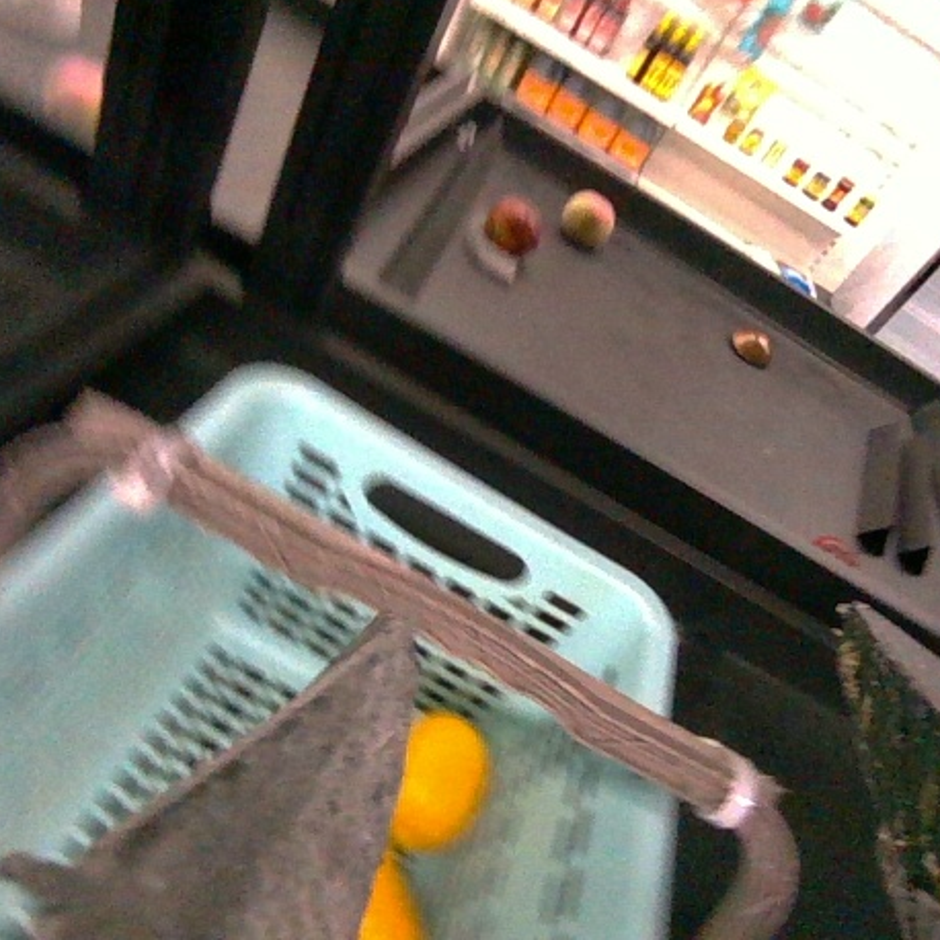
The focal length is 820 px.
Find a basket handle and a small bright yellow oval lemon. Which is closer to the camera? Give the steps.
Basket handle: at (159, 466), depth ≈ 22.2 cm
Small bright yellow oval lemon: at (446, 770), depth ≈ 48.6 cm
Comparison: 22.2 < 48.6
Closer to the camera: basket handle
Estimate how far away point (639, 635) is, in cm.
47.5
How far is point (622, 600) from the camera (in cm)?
47.8
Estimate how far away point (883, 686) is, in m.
0.09
